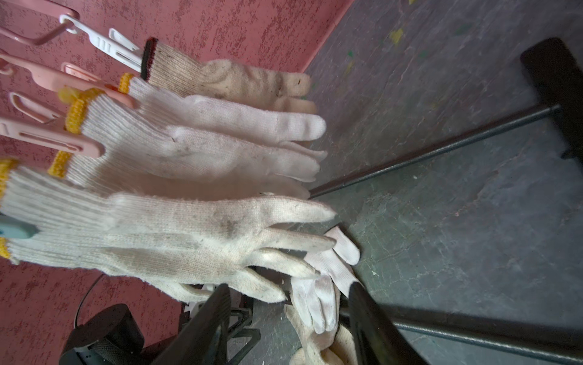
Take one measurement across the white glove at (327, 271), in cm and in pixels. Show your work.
Physical size ≈ 15.3 cm
Edges: (304, 324), (344, 234)
Apparent size = sqrt((344 - 304)^2 + (324 - 234)^2) = 98 px
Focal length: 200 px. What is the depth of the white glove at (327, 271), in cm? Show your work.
Depth = focal length * physical size / apparent size = 200 * 15.3 / 98 = 31.2 cm
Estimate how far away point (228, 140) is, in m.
0.157
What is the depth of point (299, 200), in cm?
15.7
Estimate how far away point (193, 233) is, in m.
0.136
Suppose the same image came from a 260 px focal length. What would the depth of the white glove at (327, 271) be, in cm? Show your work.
Depth = focal length * physical size / apparent size = 260 * 15.3 / 98 = 40.6 cm
